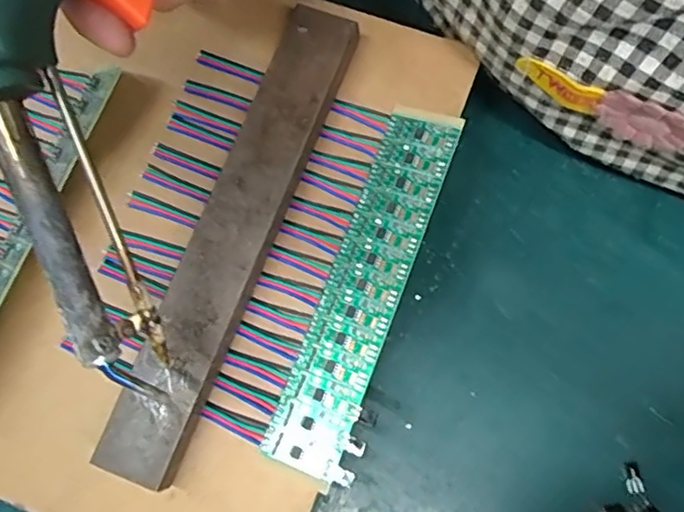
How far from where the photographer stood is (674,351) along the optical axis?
28.1 cm

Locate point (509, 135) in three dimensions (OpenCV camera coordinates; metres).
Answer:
(0.085, -0.061, 0.311)

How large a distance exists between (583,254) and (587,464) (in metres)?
0.096

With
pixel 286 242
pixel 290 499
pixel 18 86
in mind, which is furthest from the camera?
pixel 286 242

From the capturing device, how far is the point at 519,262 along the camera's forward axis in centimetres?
29.5

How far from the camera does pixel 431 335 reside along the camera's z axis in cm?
29.1

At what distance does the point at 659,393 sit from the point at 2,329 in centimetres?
28.9

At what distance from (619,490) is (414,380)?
0.101 meters

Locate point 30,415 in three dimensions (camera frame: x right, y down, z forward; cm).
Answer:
(-13.0, 6.7, 26.0)

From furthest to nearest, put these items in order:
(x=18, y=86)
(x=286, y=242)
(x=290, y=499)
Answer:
(x=286, y=242) > (x=290, y=499) > (x=18, y=86)

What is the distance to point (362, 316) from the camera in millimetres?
255

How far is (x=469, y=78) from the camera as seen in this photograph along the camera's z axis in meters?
0.280

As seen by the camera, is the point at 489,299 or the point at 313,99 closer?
the point at 313,99

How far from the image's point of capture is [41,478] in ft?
0.835

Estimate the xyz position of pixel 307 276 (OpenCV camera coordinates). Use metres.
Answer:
(-0.015, 0.009, 0.266)

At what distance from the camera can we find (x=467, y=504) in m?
0.272

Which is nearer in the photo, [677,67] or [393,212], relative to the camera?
[677,67]

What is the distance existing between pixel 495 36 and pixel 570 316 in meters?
0.132

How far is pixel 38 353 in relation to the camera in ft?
0.865

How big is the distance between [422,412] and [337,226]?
9.5 cm

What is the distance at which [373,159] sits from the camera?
0.898 ft

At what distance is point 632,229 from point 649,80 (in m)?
0.105

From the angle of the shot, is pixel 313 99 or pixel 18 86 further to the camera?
pixel 313 99
